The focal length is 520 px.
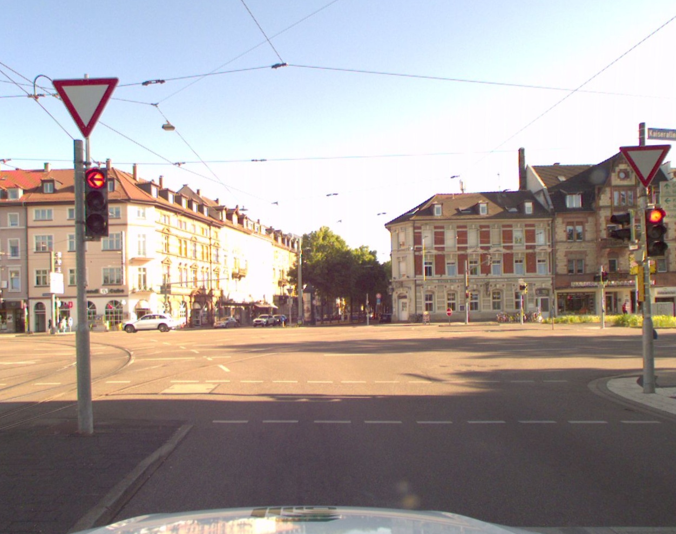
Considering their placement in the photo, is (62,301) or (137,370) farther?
(62,301)

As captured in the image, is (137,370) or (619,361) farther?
(619,361)

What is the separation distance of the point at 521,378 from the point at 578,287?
51.2 metres

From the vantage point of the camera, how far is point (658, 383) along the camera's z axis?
1025 cm

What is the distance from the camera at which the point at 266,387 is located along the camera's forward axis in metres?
9.63

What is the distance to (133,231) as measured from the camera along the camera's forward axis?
56610mm

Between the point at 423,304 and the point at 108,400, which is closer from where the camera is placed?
the point at 108,400

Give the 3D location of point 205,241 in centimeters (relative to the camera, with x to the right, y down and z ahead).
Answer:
(-1861, -345, 7159)

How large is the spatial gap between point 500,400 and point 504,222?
5413cm

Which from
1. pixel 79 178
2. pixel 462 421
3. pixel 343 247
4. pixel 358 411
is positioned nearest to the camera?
pixel 79 178

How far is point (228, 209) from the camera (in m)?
78.6

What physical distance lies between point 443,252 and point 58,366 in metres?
49.5

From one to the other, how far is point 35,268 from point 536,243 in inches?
2178

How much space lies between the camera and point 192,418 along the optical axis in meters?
6.86

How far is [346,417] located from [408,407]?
116 centimetres

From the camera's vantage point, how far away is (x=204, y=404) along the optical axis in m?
7.94

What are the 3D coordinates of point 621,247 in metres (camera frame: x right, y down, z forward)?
(30.11, -1.85, 60.09)

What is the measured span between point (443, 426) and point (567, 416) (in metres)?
1.93

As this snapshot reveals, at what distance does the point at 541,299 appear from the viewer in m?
59.9

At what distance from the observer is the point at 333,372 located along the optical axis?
12.2 meters

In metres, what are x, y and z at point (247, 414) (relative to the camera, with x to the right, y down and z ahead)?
(-1.33, 2.10, 7.32)

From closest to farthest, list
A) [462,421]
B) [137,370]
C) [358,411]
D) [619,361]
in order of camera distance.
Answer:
[462,421] < [358,411] < [137,370] < [619,361]

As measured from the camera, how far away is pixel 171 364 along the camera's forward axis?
541 inches
